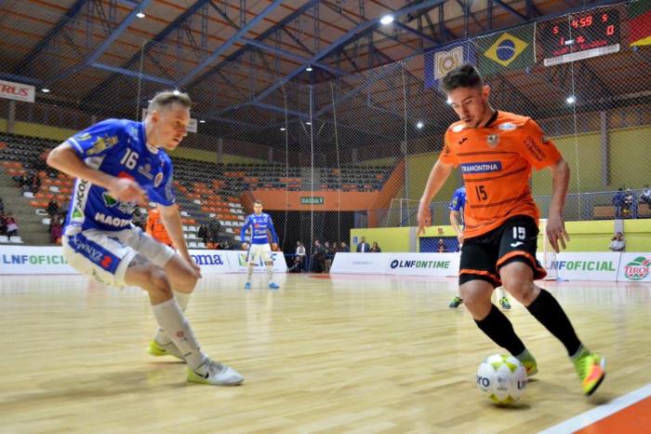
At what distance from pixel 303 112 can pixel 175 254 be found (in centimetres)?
1595

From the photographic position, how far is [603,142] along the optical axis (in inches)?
846

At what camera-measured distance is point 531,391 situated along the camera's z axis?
2.77 m

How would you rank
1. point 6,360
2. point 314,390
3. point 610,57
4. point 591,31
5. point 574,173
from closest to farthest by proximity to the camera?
point 314,390
point 6,360
point 591,31
point 610,57
point 574,173

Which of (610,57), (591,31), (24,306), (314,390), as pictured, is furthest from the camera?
(610,57)

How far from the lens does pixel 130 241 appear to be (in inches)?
123

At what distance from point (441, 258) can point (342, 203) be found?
7178mm

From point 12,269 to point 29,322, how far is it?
10.1 meters

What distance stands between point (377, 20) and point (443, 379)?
59.1ft

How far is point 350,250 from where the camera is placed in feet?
77.8

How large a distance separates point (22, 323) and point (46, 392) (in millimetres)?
3037

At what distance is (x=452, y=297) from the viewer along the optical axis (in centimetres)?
909

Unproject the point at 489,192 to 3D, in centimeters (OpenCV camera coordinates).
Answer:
(90, -13, 297)

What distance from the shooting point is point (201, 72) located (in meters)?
21.2

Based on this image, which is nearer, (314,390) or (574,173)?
(314,390)

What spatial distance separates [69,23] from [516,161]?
16687 millimetres

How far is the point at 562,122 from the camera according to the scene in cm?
1902

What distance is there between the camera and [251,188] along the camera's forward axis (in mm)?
25359

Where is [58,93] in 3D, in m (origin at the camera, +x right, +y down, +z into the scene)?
(-10.30, -4.75, 20.89)

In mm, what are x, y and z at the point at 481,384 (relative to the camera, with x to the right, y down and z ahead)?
(728, 780, 2533)

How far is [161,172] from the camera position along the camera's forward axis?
123 inches

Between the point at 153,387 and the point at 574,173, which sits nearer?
the point at 153,387
